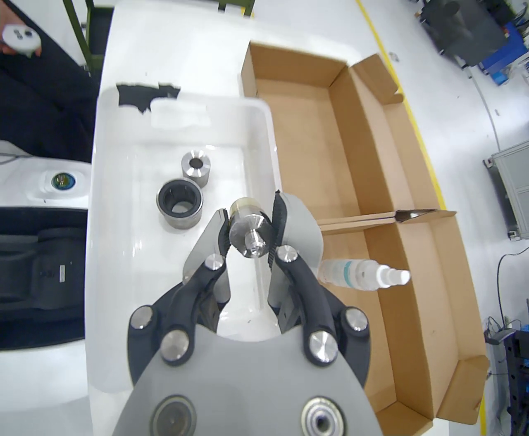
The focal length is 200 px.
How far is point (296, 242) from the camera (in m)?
0.099
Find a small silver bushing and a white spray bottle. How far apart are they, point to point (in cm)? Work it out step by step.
Small silver bushing: pixel (196, 164), depth ≈ 26.4 cm
White spray bottle: pixel (359, 274), depth ≈ 24.1 cm
Offset in the image plane ≈ 25.1 cm
Depth offset = 26.4 − 24.1 = 2.3 cm
Total distance = √(offset in the image plane² + depth offset²) = √(25.1² + 2.3²) = 25.2 cm
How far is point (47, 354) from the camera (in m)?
0.377
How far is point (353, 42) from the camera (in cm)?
163.1
